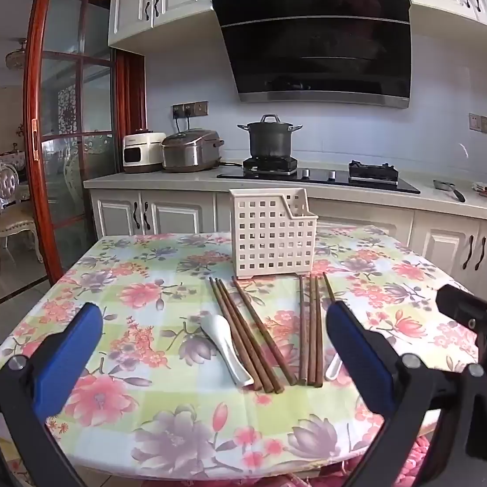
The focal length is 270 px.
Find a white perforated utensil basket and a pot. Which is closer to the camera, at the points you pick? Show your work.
White perforated utensil basket: pixel (272, 222), depth ≈ 44.2 cm
Pot: pixel (270, 139), depth ≈ 109.4 cm
Comparison: 44.2 < 109.4
Closer: white perforated utensil basket
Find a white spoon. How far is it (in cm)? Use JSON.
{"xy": [214, 325], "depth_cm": 33.4}
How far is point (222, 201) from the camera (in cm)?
104.2
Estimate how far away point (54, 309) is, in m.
0.383
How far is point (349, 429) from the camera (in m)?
0.180
